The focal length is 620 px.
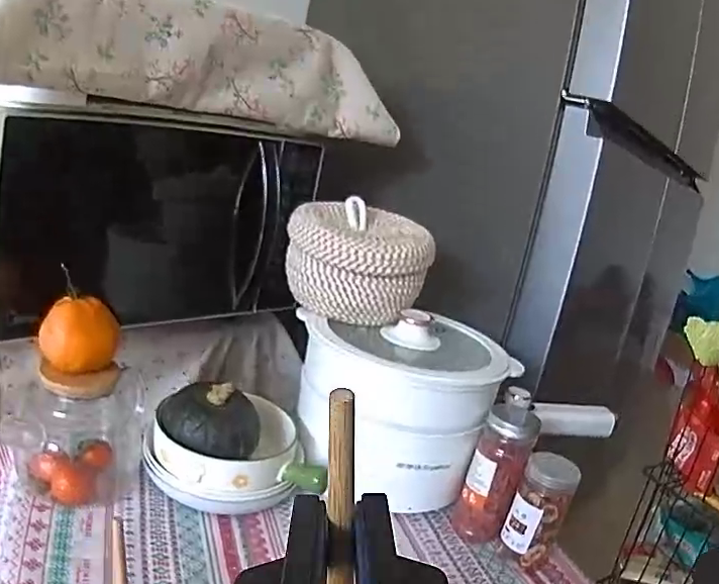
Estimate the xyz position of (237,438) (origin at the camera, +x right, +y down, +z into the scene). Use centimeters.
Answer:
(-12.1, 14.4, 59.5)

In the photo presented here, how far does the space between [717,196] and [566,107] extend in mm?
2544

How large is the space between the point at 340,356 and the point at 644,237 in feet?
2.425

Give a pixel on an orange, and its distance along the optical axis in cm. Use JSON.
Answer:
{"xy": [77, 333], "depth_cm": 53.2}

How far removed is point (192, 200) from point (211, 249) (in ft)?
0.253

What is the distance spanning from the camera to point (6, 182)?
0.543m

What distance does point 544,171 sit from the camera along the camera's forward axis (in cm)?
84.0

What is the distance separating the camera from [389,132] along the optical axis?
84.7 cm

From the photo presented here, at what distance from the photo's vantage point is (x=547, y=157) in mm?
837

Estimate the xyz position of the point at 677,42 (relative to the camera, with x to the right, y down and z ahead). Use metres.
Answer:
(0.564, -0.457, 0.944)

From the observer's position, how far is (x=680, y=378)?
105.36 inches

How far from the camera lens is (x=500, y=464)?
0.618 meters

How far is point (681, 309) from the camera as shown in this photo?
273.1cm

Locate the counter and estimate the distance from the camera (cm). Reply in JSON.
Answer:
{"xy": [181, 570], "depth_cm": 50.0}

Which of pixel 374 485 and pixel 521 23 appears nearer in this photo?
pixel 374 485

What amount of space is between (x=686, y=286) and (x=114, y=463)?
284.4cm

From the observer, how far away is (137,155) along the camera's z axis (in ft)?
2.147

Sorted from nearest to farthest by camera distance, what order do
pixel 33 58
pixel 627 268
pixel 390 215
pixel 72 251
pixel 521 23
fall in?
pixel 33 58 < pixel 72 251 < pixel 390 215 < pixel 521 23 < pixel 627 268

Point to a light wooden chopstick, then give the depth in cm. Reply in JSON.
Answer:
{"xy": [339, 479], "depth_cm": 13.0}

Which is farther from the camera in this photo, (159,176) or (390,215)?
(390,215)
